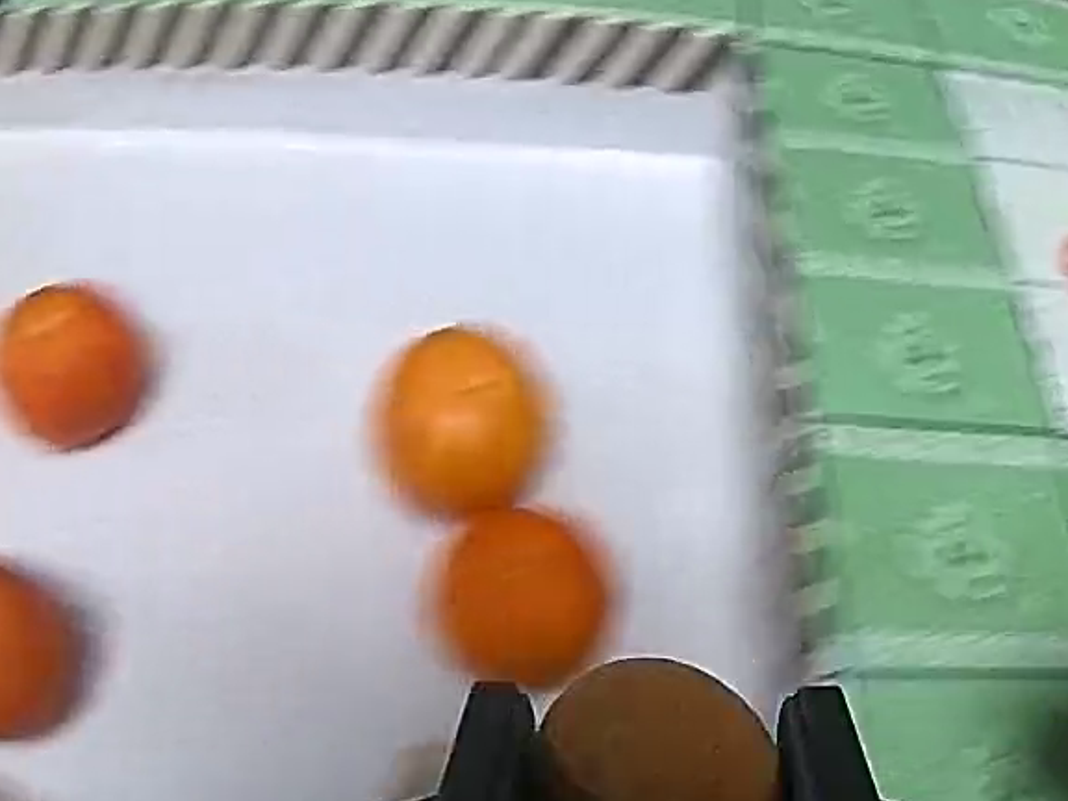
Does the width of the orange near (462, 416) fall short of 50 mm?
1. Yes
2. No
1
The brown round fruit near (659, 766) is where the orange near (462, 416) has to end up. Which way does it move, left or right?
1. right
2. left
1
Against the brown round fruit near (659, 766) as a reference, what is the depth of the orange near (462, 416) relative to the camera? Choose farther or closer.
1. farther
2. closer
1
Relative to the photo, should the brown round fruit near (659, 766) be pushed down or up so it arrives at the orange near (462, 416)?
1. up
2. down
1
